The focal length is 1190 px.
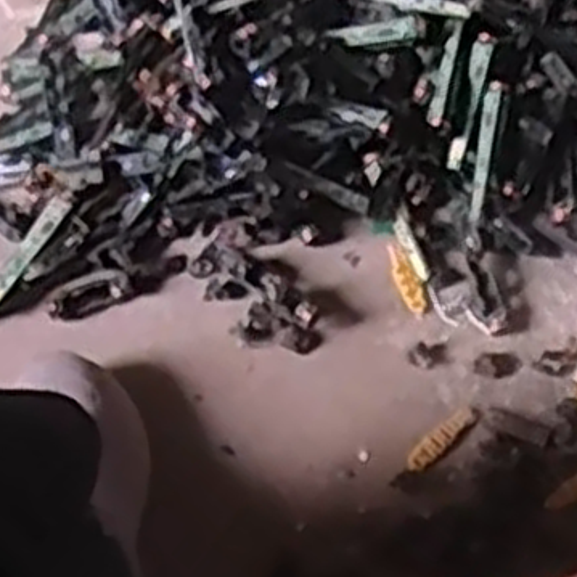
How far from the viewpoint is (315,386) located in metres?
0.822

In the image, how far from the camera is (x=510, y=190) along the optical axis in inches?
33.09

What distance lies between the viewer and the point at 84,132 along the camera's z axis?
85.9 centimetres

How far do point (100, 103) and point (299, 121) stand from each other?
0.141 metres

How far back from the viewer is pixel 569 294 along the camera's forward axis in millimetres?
838

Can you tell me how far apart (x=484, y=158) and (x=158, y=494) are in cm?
32.4

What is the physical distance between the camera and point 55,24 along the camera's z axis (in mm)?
921

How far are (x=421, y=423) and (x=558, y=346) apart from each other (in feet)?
0.366

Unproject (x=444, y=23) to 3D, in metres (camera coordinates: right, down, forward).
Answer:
(0.114, -0.192, 0.868)

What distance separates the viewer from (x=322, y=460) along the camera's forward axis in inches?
31.63

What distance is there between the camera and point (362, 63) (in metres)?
0.861

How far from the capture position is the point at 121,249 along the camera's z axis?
33.52 inches

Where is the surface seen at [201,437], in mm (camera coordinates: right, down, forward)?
(-58, 101, 812)

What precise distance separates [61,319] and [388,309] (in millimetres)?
227

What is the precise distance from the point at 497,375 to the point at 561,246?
109 millimetres

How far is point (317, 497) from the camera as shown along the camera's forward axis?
79.1 cm

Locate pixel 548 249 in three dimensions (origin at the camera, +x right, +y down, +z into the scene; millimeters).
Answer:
(188, -28, 849)

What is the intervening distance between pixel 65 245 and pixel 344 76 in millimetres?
228
